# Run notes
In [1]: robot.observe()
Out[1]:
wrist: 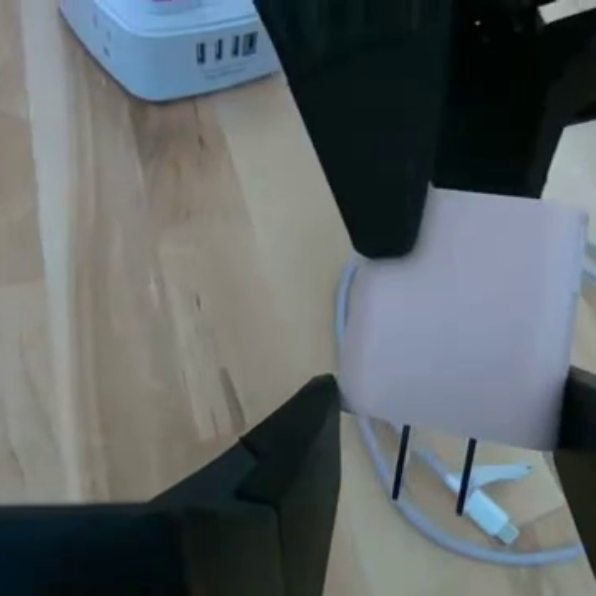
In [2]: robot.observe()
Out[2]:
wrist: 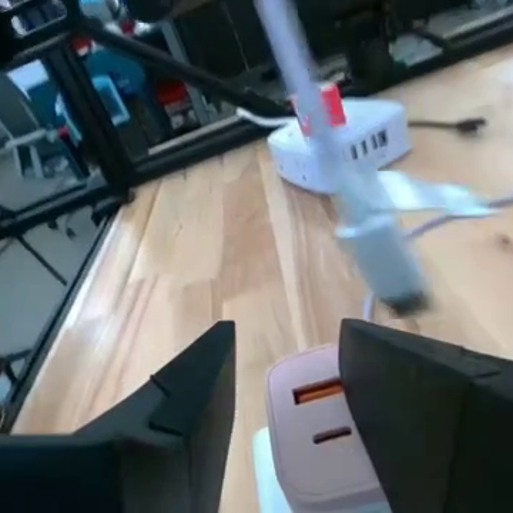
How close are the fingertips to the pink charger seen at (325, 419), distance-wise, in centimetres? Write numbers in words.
Two centimetres.
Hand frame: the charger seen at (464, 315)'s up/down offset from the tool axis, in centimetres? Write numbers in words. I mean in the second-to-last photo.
Up two centimetres.
